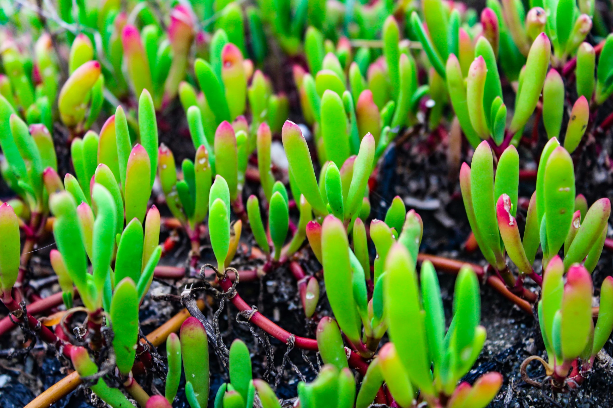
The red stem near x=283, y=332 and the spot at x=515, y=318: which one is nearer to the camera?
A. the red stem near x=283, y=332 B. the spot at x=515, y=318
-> A. the red stem near x=283, y=332
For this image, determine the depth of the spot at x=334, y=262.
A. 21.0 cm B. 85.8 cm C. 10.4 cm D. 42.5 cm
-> C. 10.4 cm
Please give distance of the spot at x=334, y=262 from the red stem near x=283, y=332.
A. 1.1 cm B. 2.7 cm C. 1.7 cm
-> B. 2.7 cm
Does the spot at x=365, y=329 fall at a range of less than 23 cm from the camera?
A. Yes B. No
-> A. Yes
